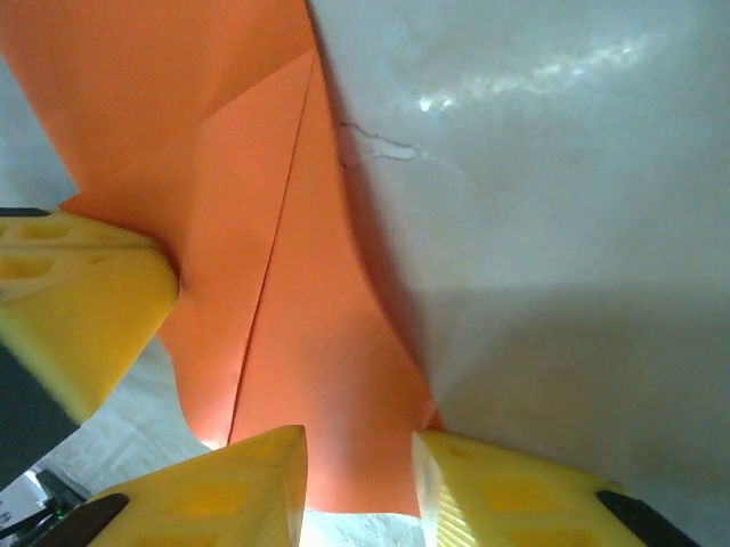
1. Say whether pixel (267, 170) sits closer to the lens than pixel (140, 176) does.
Yes
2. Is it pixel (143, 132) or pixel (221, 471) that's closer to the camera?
pixel (221, 471)
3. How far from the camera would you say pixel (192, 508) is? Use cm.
6.2
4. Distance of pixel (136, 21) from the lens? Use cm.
8.5
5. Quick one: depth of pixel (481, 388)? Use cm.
7.6
